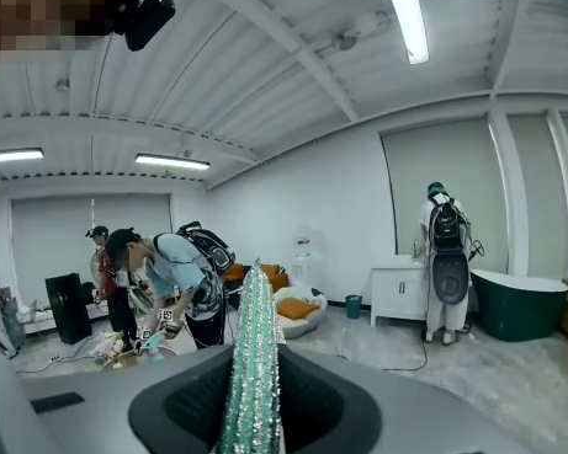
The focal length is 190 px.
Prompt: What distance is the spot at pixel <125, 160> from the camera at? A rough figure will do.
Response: 264 cm

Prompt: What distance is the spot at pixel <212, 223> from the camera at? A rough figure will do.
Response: 470 cm

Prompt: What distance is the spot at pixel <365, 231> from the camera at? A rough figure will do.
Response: 266 cm

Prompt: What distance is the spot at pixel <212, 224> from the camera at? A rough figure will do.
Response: 470 cm

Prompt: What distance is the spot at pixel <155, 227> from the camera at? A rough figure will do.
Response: 382 cm

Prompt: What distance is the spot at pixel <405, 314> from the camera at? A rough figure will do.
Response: 182 cm

